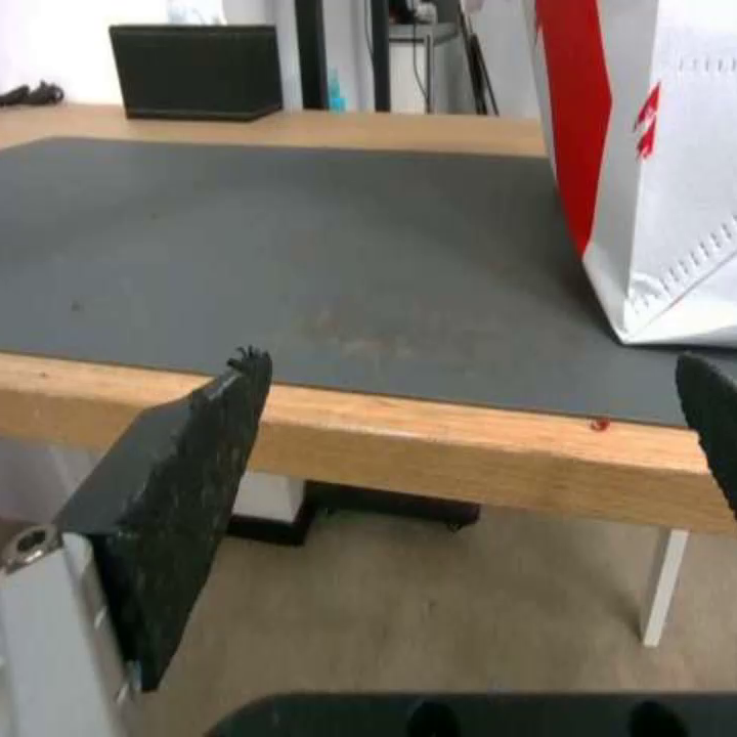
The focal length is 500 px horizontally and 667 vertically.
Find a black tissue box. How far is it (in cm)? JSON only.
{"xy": [180, 73], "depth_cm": 72.0}
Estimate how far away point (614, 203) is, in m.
0.245
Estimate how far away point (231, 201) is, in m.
0.440
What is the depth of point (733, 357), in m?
0.250
